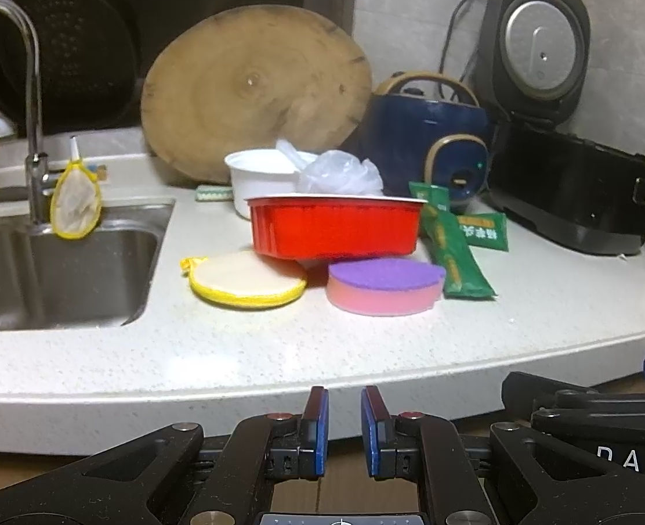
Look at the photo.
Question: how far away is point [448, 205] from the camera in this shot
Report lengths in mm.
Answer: That's 582mm.

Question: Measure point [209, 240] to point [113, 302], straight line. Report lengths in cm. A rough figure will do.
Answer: About 25cm.

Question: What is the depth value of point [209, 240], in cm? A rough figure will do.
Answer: It's 52cm away.

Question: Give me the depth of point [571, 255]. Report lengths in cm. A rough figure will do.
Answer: Roughly 58cm from the viewpoint.

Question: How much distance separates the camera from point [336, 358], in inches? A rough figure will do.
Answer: The camera is 12in from point [336, 358].

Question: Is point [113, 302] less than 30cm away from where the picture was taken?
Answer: no

